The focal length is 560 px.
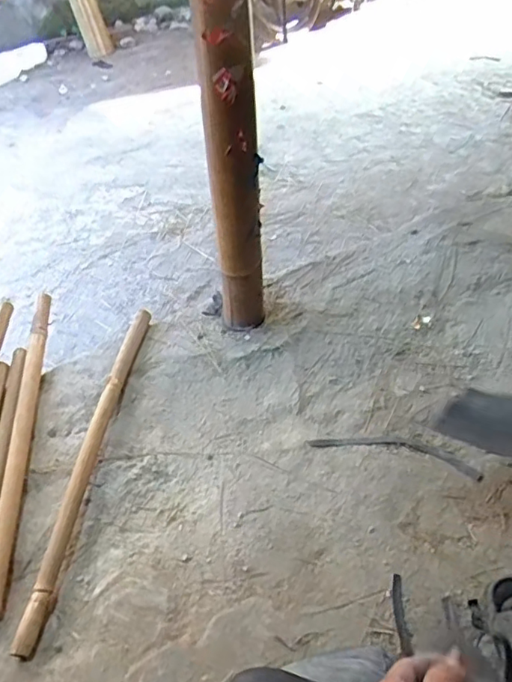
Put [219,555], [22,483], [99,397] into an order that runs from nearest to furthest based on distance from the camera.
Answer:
1. [219,555]
2. [22,483]
3. [99,397]

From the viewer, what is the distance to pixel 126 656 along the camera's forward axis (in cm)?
71.0

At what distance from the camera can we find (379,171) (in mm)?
2325

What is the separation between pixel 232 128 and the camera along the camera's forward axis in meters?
0.86

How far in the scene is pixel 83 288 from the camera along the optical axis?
1870mm

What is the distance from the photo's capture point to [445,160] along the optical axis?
2305 millimetres

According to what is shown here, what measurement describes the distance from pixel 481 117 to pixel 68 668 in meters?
2.59

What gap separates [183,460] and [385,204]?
147.6 cm

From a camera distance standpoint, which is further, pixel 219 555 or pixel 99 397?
pixel 99 397

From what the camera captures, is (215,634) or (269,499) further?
(269,499)

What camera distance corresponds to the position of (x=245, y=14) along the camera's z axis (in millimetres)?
766

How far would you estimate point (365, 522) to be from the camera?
2.714ft

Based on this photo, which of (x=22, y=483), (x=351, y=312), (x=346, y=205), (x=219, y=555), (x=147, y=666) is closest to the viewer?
(x=147, y=666)

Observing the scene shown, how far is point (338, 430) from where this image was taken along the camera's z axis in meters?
0.96

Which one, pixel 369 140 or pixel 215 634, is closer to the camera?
pixel 215 634

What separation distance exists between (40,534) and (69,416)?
230mm

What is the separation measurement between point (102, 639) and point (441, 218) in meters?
1.14

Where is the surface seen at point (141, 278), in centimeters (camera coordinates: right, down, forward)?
(-37.8, -20.5, 187.5)

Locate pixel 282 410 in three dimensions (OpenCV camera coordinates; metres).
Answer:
(0.048, 0.125, 1.007)

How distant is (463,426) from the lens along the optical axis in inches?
27.75

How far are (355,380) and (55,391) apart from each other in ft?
1.87

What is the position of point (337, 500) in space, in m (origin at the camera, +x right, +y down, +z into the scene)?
(0.126, 0.245, 0.859)

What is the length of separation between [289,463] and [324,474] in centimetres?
5.9
